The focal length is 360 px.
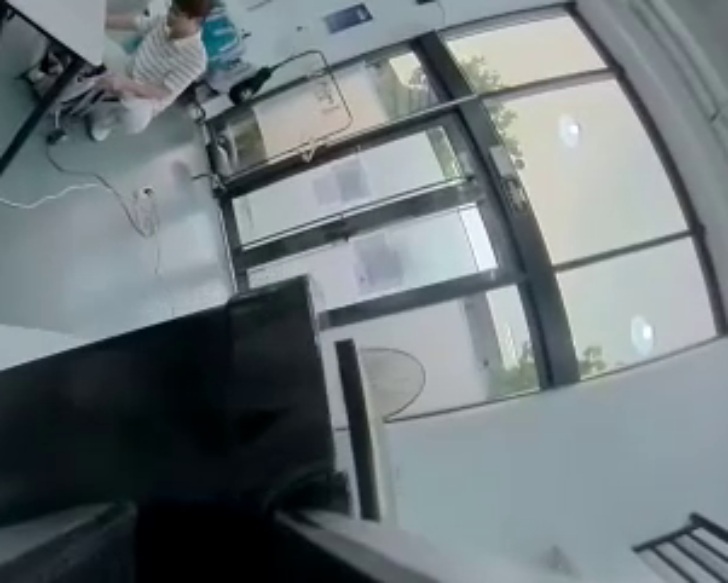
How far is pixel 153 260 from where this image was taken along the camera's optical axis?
2198 mm

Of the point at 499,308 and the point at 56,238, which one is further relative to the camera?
the point at 499,308

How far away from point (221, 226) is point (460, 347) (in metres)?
2.43

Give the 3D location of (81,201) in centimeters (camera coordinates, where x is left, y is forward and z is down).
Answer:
(154.2, 163.5, -57.0)

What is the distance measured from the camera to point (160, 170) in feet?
8.35

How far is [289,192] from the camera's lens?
3.50 meters

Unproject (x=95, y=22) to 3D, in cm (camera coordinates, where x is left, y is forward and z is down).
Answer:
(82.0, 90.4, -99.8)

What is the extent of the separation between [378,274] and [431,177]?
100.0 cm

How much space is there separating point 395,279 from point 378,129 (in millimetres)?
1407

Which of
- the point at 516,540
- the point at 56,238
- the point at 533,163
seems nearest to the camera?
the point at 56,238

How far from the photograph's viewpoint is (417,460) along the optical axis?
9.423ft

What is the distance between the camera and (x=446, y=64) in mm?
3530

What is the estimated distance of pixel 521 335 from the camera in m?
3.23

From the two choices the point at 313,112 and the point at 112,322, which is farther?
the point at 313,112

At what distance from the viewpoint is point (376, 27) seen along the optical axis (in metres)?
3.45

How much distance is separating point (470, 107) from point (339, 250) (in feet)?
5.98

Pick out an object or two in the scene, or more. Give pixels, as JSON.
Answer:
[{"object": "dark door slab", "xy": [88, 422]}]

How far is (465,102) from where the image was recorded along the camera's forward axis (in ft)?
11.43
